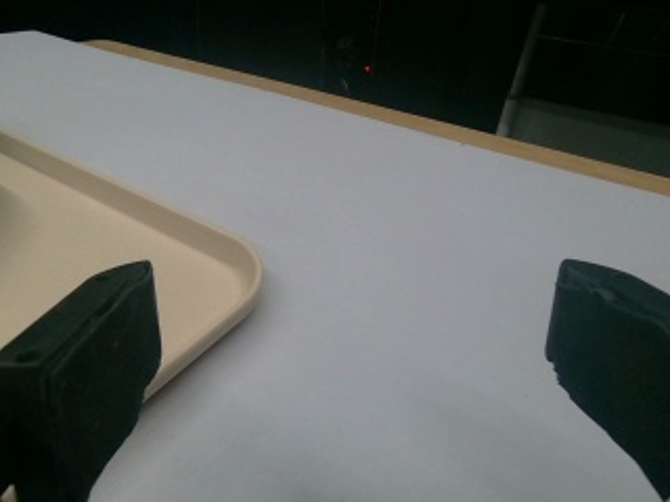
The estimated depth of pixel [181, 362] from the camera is fifteen centimetres.
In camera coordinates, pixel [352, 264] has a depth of twenty-two centimetres.
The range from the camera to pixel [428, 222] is twenty-six centimetres.
